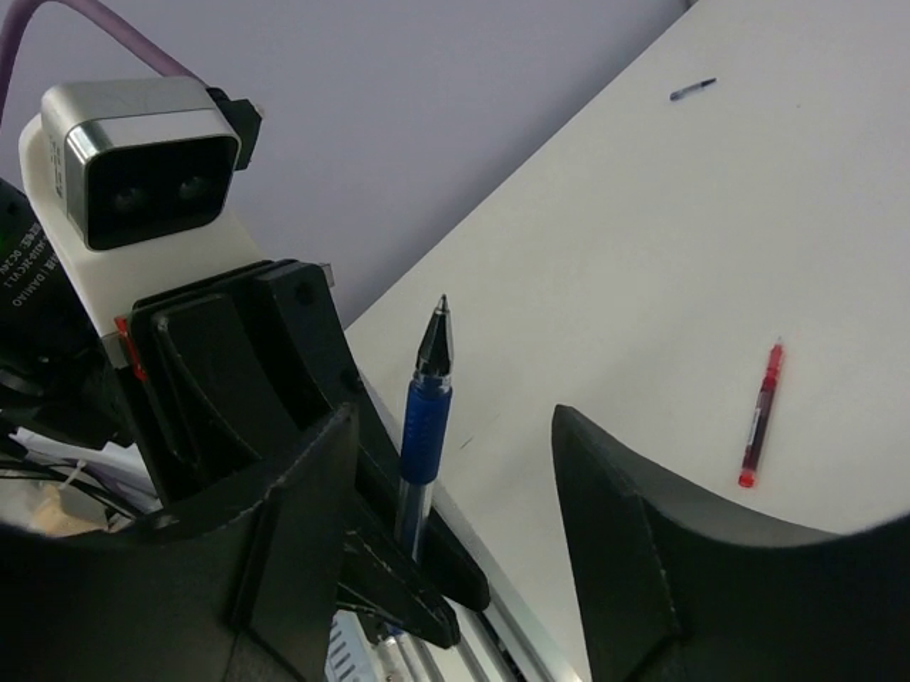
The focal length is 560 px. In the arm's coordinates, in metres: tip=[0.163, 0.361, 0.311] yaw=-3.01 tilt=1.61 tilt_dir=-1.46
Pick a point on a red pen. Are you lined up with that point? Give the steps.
Red pen: at (765, 397)
Going straight down, the gripper lands at: (703, 658)
Gap right in the image: about 0.092 m
Gap up in the image: about 0.157 m
Image right, in the arm's axes = (cos(yaw), sin(yaw)) = (cos(-3.01), sin(-3.01)) = (-0.991, -0.131)
Image up, in the arm's axes = (-sin(yaw), cos(yaw)) = (0.131, -0.991)
Move = gap right * image right + gap up * image up = 0.092 * (-0.991, -0.131) + 0.157 * (0.131, -0.991) = (-0.071, -0.168) m
Goal = tip + move = (0.163, 0.361) + (-0.071, -0.168) = (0.092, 0.193) m
Length of the move = sqrt((-0.071)^2 + (-0.168)^2) = 0.182 m
Lined up (within 0.02 m)? 0.182 >= 0.02, so no
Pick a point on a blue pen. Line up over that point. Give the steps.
Blue pen: at (431, 384)
Going straight down, the gripper lands at: (703, 658)
Gap right in the image: about 0.010 m (measured parallel to the ground, though from here the point appears left of the landing spot)
Gap up in the image: about -0.009 m (measured parallel to the ground, though from here the point appears above the landing spot)
Image right, in the arm's axes = (cos(yaw), sin(yaw)) = (cos(-3.01), sin(-3.01)) = (-0.991, -0.131)
Image up, in the arm's axes = (-sin(yaw), cos(yaw)) = (0.131, -0.991)
Move = gap right * image right + gap up * image up = 0.010 * (-0.991, -0.131) + (-0.009) * (0.131, -0.991) = (-0.011, 0.008) m
Goal = tip + move = (0.163, 0.361) + (-0.011, 0.008) = (0.152, 0.369) m
Length of the move = sqrt((-0.011)^2 + 0.008^2) = 0.014 m
Lined up before moving (within 0.02 m)? 0.014 < 0.02, so yes
